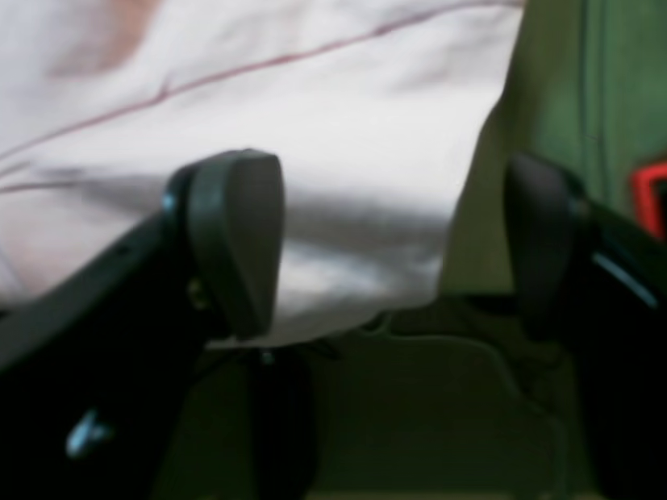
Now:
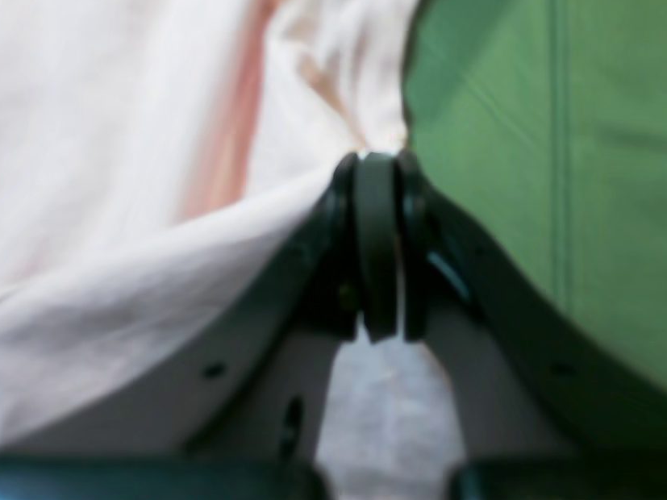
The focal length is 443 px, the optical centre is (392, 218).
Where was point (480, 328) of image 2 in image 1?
on the gripper
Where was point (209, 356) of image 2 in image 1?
on the gripper
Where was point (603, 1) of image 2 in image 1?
out of view
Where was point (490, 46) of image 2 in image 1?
out of view
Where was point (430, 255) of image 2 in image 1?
on the gripper
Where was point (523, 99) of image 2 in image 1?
out of view
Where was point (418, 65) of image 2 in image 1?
out of view
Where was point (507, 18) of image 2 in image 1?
out of view
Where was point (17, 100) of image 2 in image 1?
out of view
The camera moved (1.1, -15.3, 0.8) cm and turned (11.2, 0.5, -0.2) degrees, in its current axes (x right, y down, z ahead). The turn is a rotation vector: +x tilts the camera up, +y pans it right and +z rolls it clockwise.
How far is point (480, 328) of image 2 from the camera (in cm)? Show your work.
Match in image 1: it moves with the camera, so can't triangulate
Depth ≈ 7.1 cm
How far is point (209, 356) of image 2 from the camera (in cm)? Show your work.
Match in image 1: it moves with the camera, so can't triangulate
Depth ≈ 6.2 cm
